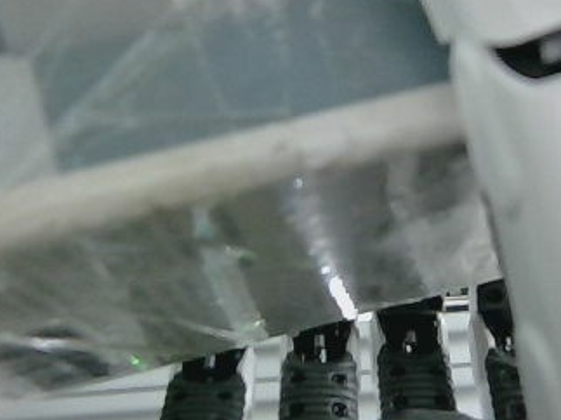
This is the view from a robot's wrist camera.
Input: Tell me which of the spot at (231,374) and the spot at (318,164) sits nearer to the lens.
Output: The spot at (318,164)
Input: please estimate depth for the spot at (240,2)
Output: Around 99 millimetres
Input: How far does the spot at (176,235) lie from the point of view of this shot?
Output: Around 103 millimetres
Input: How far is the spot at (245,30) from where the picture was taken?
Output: Around 98 millimetres
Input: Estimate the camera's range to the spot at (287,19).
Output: Around 97 millimetres
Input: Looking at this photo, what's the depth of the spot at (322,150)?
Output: Around 92 millimetres
